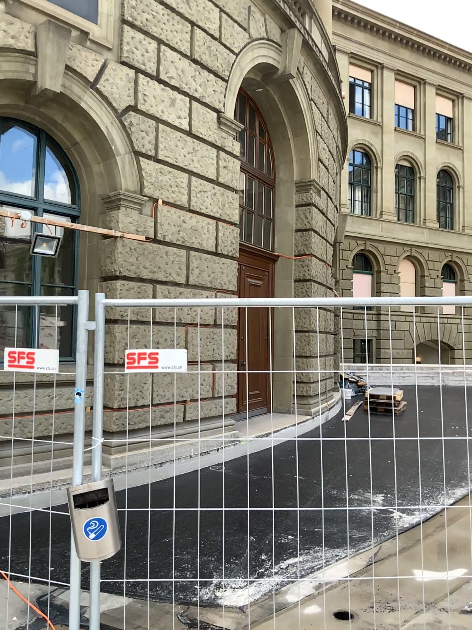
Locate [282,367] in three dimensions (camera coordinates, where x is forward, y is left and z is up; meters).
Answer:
(2.31, -0.20, -0.24)

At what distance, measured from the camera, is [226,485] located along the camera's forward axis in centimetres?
228

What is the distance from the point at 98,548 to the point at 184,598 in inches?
63.3

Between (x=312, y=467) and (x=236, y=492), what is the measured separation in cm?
35

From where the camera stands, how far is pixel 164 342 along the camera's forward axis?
91.7 inches

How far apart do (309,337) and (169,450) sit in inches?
30.9

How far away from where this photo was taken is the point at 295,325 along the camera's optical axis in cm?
231

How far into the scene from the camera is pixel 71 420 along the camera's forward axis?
227cm

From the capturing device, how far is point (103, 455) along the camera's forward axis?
227 cm

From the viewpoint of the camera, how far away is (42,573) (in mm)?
3559

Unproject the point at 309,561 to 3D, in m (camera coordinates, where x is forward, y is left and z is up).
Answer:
(4.02, -0.56, -1.90)

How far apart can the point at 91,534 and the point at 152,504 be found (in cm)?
32

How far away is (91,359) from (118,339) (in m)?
0.15

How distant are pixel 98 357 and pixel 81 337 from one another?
11cm

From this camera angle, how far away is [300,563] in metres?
3.97

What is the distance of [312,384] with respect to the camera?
2312 millimetres

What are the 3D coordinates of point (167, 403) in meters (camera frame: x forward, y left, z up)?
(2.31, 0.31, -0.40)

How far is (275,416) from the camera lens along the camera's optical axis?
2311 millimetres
